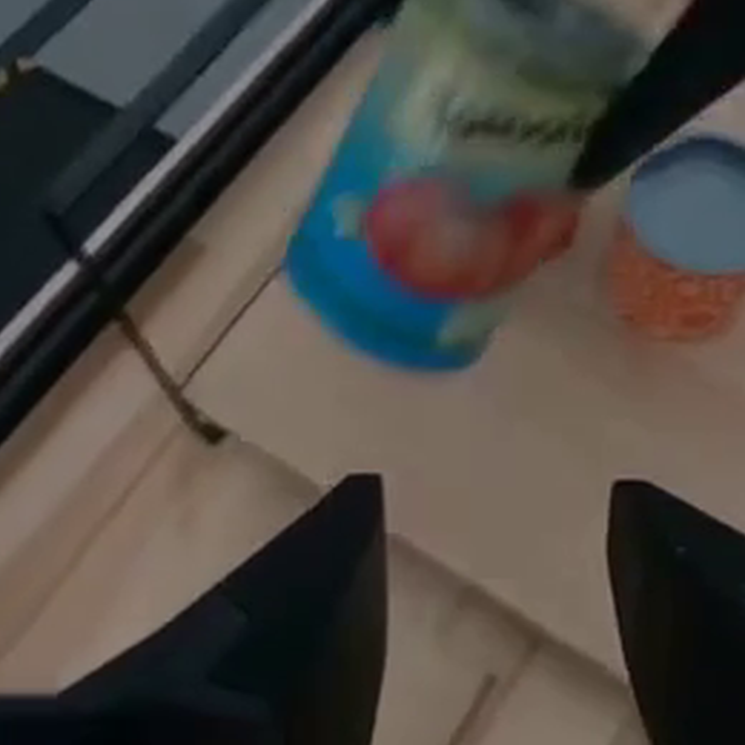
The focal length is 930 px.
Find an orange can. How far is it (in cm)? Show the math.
Location: (706, 213)
Opposite edges: (669, 338), (728, 141)
Apparent size = √((728 - 669)² + (338 - 141)²) = 206 px
Physical size ≈ 8.0 cm
Distance = focal length · physical size / apparent size = 930 · 8.0 / 206 = 36.1 cm
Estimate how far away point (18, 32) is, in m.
1.646
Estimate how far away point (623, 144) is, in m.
0.209
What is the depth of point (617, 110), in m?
0.205
